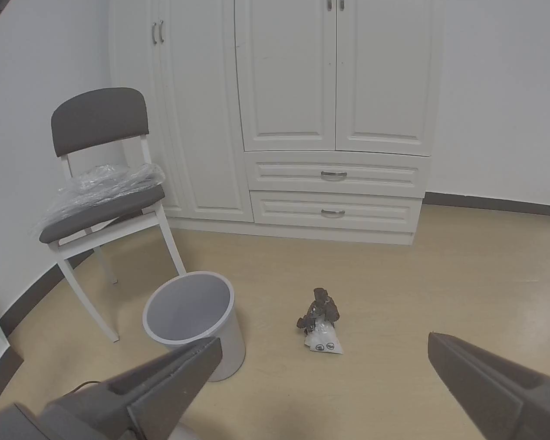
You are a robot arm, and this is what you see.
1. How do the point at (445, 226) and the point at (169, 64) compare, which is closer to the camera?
The point at (169, 64).
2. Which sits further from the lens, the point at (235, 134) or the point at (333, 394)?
The point at (235, 134).
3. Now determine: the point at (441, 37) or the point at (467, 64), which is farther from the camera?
The point at (467, 64).
